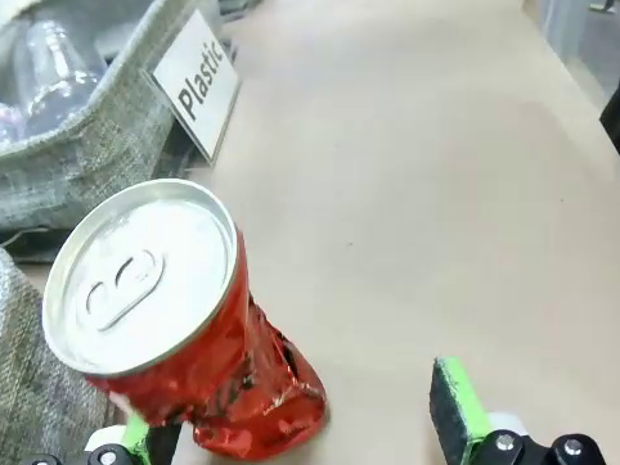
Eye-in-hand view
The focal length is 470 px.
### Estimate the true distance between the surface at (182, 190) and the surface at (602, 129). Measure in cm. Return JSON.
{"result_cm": 34.0}

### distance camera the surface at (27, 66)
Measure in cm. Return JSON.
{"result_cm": 37.5}

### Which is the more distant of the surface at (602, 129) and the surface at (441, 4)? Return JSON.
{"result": "surface at (441, 4)"}

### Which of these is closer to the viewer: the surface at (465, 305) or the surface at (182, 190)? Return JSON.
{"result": "surface at (182, 190)"}

